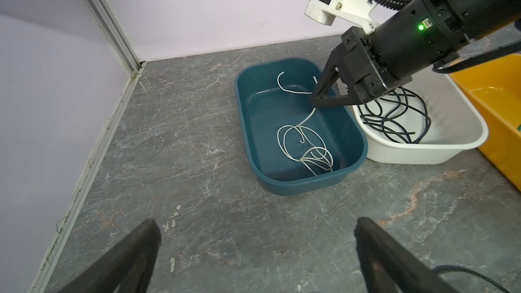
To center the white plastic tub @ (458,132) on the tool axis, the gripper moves 31cm to the right and 6cm down.
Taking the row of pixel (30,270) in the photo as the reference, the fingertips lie above it.
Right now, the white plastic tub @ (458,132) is 37cm from the gripper tips.
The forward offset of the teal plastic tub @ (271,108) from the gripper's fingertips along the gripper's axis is 31cm.
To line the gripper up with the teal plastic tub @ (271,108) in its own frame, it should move 4cm to the right and 8cm down.
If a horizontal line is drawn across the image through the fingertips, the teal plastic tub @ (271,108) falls above it.
